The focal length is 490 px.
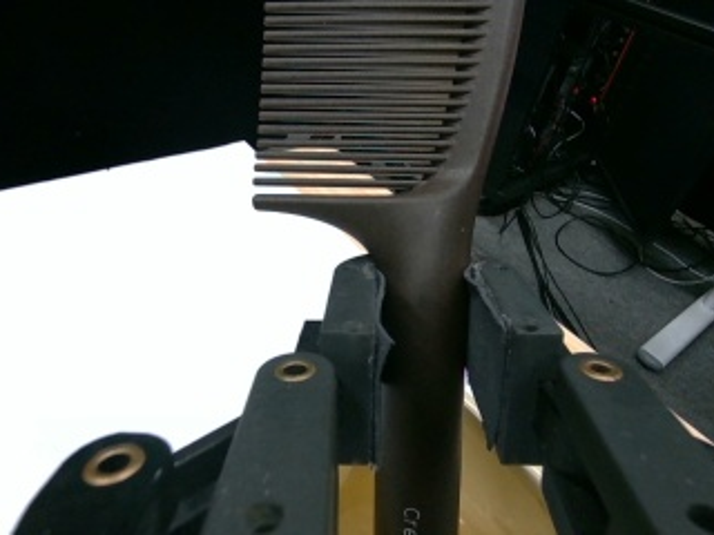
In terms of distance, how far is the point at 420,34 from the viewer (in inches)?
3.32

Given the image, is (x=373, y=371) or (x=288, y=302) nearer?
(x=373, y=371)

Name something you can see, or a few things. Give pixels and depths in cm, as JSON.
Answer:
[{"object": "dark comb", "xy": [411, 168], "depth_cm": 8.6}]

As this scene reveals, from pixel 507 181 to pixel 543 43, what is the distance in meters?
0.442

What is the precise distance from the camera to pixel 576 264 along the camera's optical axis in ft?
4.715

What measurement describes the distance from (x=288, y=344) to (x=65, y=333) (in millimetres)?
122

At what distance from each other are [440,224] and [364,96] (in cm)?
2.7

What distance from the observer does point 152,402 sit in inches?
9.89

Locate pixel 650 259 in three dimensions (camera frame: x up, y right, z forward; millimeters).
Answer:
(25, 930, 1485)

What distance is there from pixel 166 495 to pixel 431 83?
75mm

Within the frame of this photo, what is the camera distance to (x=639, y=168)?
1.439 m

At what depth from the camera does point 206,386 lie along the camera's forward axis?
0.262 metres

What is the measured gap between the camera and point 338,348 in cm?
6.8

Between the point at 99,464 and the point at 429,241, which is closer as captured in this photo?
the point at 99,464

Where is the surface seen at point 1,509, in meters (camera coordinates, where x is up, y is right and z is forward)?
(-0.100, -0.147, 0.207)

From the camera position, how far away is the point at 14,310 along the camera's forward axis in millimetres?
282

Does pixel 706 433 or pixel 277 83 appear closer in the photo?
pixel 277 83

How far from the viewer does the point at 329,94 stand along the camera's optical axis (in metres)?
0.088
